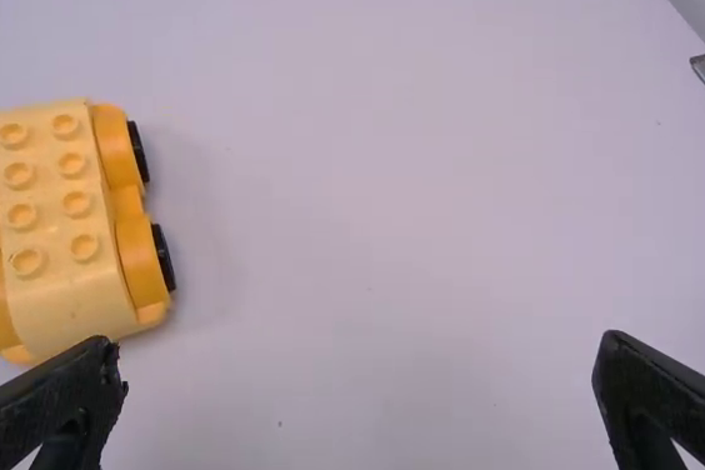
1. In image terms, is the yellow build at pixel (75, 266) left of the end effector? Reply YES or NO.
YES.
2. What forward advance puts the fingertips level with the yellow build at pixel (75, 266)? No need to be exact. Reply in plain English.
Along the gripper's pointing direction, the yellow build at pixel (75, 266) lies ahead of the fingertips by 5cm.
